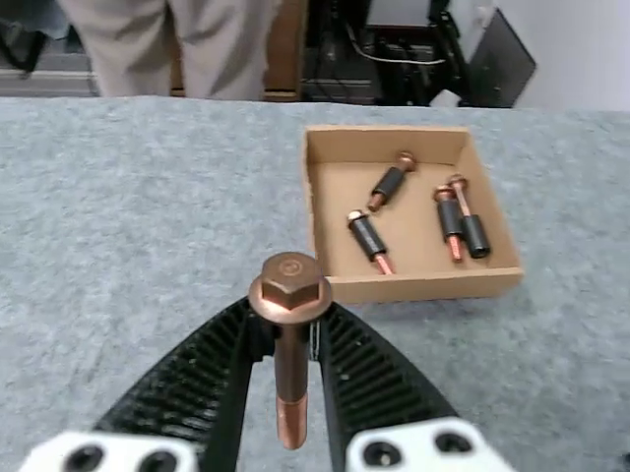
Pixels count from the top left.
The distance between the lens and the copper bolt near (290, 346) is 12.2cm.
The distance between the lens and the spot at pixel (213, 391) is 9.1cm.
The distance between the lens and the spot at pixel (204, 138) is 45.2cm.
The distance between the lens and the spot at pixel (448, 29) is 139.5cm.
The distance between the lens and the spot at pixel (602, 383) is 30.4cm.
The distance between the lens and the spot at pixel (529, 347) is 32.1cm.
